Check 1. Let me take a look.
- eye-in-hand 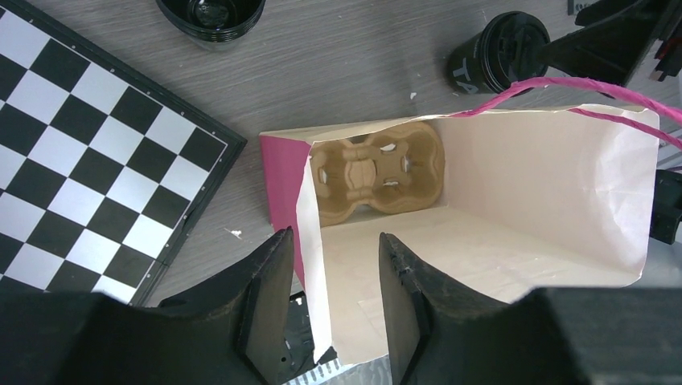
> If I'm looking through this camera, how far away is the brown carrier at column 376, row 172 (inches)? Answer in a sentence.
In camera coordinates, the brown carrier at column 376, row 172 has a depth of 16.2 in.
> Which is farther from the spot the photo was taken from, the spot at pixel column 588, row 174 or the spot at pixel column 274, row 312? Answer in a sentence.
Between the spot at pixel column 274, row 312 and the spot at pixel column 588, row 174, the one that lies farther from the camera is the spot at pixel column 588, row 174.
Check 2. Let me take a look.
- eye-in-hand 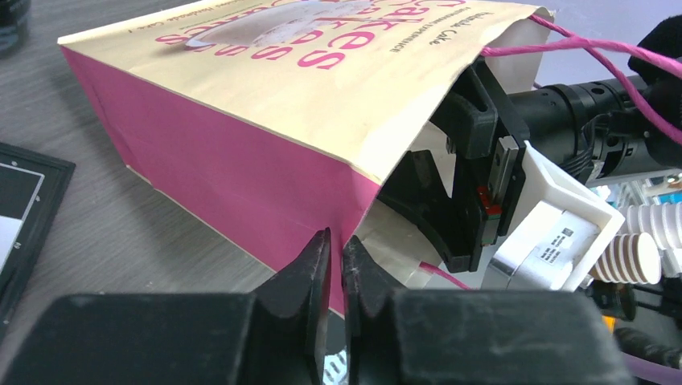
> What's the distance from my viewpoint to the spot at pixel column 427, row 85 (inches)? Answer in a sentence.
The spot at pixel column 427, row 85 is at a depth of 5.3 in.
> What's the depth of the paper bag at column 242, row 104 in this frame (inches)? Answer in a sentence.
The camera is separated from the paper bag at column 242, row 104 by 5.6 in.
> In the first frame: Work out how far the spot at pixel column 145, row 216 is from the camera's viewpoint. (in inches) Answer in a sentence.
Along the camera's viewing axis, the spot at pixel column 145, row 216 is 14.0 in out.
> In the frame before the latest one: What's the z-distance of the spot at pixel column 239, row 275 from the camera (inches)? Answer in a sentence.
In camera coordinates, the spot at pixel column 239, row 275 has a depth of 3.7 in.
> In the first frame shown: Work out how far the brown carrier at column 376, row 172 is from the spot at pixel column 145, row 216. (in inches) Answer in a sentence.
The straight-line distance between the brown carrier at column 376, row 172 and the spot at pixel column 145, row 216 is 10.0 in.
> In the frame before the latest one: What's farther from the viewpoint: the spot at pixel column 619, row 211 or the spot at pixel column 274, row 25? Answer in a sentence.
In terms of distance to the camera, between the spot at pixel column 619, row 211 and the spot at pixel column 274, row 25 the larger belongs to the spot at pixel column 274, row 25.
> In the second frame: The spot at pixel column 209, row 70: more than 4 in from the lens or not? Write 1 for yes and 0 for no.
1
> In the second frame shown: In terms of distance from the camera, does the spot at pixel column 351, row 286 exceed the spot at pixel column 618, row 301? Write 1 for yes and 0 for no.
0
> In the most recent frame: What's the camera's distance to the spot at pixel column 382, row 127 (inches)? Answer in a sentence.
The distance from the camera to the spot at pixel column 382, row 127 is 4.7 in.
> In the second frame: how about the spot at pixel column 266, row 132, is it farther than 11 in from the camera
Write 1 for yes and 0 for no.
0
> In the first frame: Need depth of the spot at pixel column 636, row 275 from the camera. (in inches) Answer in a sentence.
In camera coordinates, the spot at pixel column 636, row 275 has a depth of 8.9 in.
